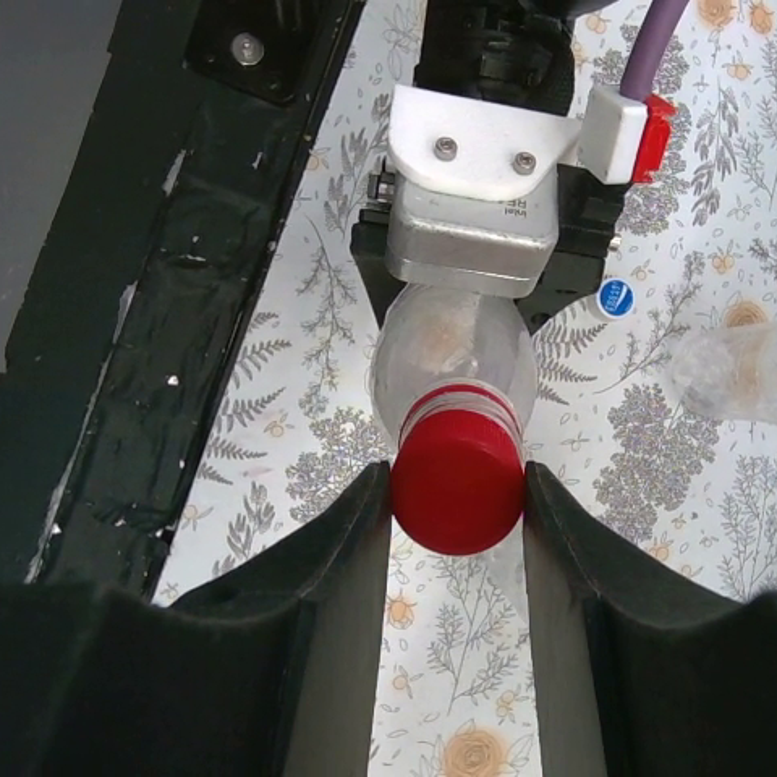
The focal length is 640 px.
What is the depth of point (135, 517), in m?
0.393
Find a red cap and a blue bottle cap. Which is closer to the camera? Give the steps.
Red cap: at (458, 478), depth ≈ 14.0 cm
Blue bottle cap: at (614, 298), depth ≈ 43.8 cm
Compare the depths: 14.0 < 43.8
Closer to the camera: red cap
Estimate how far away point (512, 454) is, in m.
0.142
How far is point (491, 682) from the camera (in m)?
0.440
